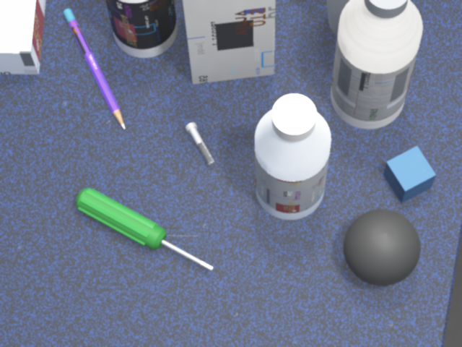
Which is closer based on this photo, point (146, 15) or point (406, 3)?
point (406, 3)

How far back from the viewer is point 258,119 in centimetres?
96.1

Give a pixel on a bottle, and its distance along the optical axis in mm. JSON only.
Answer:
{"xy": [291, 157], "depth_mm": 830}

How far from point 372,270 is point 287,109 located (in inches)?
5.51

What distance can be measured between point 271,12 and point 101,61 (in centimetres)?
17.3

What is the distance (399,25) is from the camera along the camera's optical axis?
32.69 inches

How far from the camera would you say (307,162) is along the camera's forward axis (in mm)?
835

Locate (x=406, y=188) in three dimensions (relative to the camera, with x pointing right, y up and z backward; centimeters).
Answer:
(13.2, -1.1, -90.7)

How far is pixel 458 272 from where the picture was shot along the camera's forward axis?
5.383ft

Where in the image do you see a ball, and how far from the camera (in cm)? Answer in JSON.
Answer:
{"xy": [382, 247], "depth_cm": 86.1}

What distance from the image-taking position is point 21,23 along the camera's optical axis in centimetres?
95.4

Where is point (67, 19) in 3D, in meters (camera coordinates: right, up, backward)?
(-0.135, 0.126, -0.992)

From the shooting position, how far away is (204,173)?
37.19 inches

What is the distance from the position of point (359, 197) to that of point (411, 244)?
8.0cm

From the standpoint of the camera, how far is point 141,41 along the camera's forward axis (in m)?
0.957

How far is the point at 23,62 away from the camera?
0.960 metres

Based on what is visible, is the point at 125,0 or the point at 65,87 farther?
the point at 65,87

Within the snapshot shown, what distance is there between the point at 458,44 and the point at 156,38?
246 mm

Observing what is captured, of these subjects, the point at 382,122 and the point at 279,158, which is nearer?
the point at 279,158
